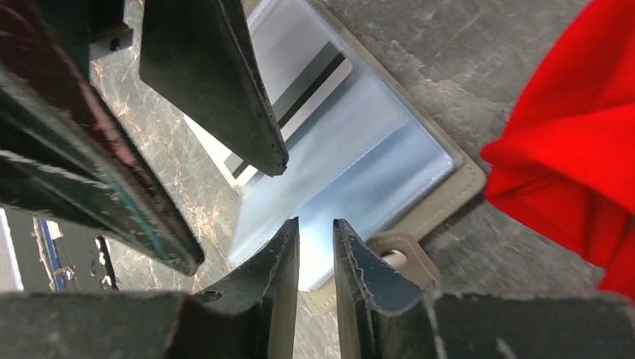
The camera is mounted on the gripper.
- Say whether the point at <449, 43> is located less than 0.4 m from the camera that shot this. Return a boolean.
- true
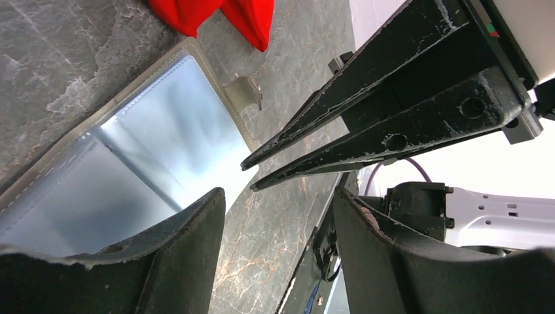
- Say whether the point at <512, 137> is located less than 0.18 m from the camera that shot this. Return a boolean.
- true
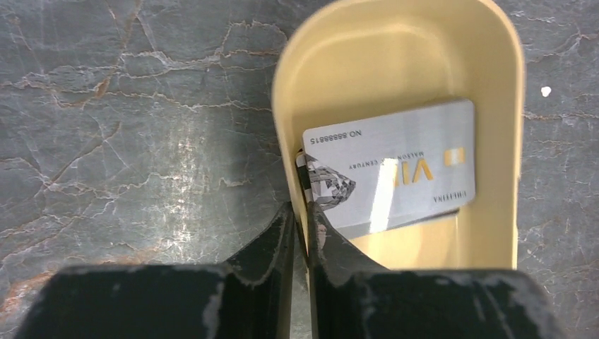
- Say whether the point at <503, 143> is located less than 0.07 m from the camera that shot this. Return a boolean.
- false
